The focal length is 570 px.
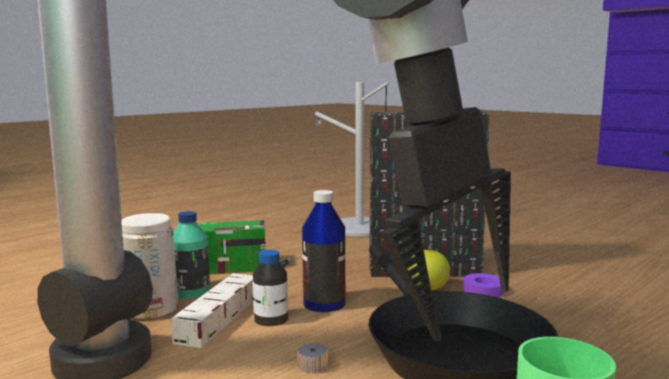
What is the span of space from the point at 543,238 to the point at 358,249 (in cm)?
42.6

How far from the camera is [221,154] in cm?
266.3

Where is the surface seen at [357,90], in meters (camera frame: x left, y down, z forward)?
(-0.052, -0.226, 1.299)

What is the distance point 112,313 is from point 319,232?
1.030 feet

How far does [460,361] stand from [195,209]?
3.384 feet

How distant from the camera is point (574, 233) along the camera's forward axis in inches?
52.19

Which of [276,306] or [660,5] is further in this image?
[660,5]

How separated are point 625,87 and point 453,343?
5.821 feet

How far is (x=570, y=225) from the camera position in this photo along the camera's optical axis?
139.6 cm

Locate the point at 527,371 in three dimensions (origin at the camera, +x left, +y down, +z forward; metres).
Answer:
(-0.191, 0.180, 0.566)

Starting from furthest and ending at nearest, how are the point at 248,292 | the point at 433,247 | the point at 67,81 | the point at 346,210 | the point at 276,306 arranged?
the point at 346,210, the point at 433,247, the point at 248,292, the point at 276,306, the point at 67,81

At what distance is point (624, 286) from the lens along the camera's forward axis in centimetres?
99.8

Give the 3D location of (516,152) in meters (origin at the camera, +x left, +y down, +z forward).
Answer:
(-0.840, -0.170, 2.646)

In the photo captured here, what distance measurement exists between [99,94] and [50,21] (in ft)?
0.30

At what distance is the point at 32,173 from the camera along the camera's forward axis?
2.19 metres

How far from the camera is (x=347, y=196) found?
5.692 ft

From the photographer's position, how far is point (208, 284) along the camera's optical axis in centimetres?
97.8

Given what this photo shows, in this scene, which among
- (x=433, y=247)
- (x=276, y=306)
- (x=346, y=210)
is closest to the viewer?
(x=276, y=306)

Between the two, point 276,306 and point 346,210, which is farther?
point 346,210

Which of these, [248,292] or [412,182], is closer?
[412,182]

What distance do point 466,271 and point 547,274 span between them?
0.15 metres

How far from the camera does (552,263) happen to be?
111.9cm

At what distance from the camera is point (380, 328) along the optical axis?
778 mm
